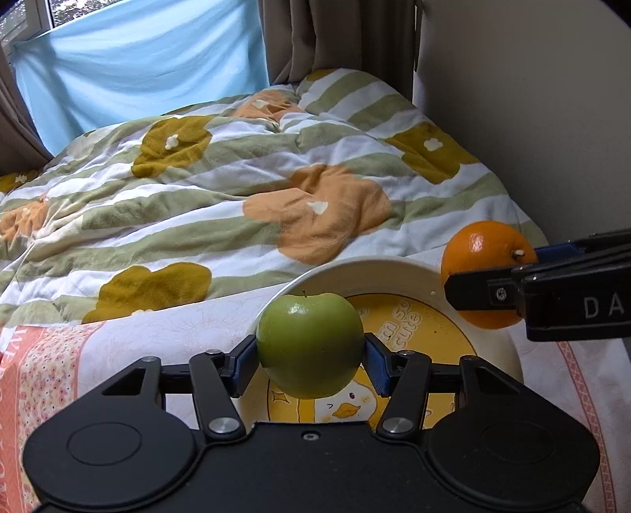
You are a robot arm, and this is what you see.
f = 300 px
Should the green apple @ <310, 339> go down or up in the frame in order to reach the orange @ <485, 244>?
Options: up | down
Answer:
up
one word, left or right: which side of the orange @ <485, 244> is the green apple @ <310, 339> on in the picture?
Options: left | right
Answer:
left
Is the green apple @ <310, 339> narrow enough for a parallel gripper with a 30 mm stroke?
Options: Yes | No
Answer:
No
